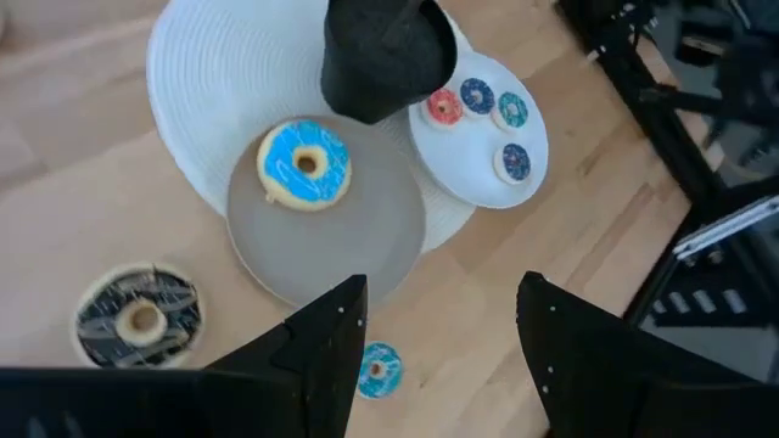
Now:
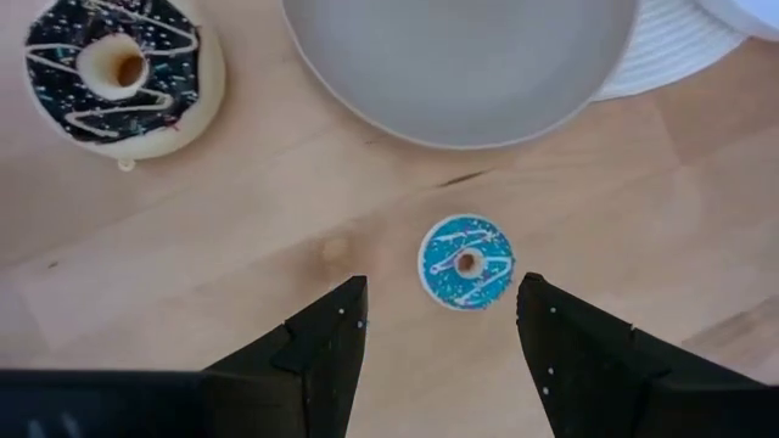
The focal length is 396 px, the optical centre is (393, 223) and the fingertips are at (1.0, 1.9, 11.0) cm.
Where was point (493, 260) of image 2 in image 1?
[390, 364]
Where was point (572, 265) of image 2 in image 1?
[433, 350]
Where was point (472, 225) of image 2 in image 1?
[374, 348]
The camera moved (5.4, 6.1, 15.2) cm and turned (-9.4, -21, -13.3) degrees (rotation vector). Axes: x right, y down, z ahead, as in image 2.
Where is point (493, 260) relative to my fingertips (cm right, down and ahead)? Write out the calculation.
Match in image 1: (390, 364)
Lens distortion: small
Corrected for the turn = (390, 364) rotated by (9.4, 21, 13.3) degrees = (511, 312)
Parallax in y = 312 − 260 = 52 px
Pixels from centre = 312 − 223 = 89 px
Depth = (focal length × move down − pixels from centre × move ahead) / parallax = (396 × 6.1 − 89 × 15.2) / 52 = (2415.6 − 1352.8) / 52 = 1062.8 / 52 = 20.4 cm
Right of the camera = (x − centre x) × depth / focal length = (493 − 393) × 20.4 / 396 = 5.2 cm
Down from the camera = (y − centre y) × depth / focal length = (260 − 223) × 20.4 / 396 = 1.9 cm
From the fingertips = (right, down, depth) − fingertips = (5.2, 1.9, 20.4) − (1.0, 1.9, 11.0) = (4.2, 0.0, 9.4) cm
Between the fingers? no
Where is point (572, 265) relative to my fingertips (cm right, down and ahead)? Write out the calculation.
Match in image 1: (433, 350)
Lens distortion: small
Corrected for the turn = (433, 350) rotated by (9.4, 21, 13.3) degrees = (560, 313)
Parallax in y = 313 − 265 = 48 px
Pixels from centre = 313 − 223 = 90 px
Depth = (focal length × move down − pixels from centre × move ahead) / parallax = (396 × 6.1 − 90 × 15.2) / 48 = (2415.6 − 1368) / 48 = 1047.6 / 48 = 21.8 cm
Right of the camera = (x − centre x) × depth / focal length = (572 − 393) × 21.8 / 396 = 9.9 cm
Down from the camera = (y − centre y) × depth / focal length = (265 − 223) × 21.8 / 396 = 2.3 cm
From the fingertips = (right, down, depth) − fingertips = (9.9, 2.3, 21.8) − (1.0, 1.9, 11.0) = (8.9, 0.4, 10.8) cm
Between the fingers? no
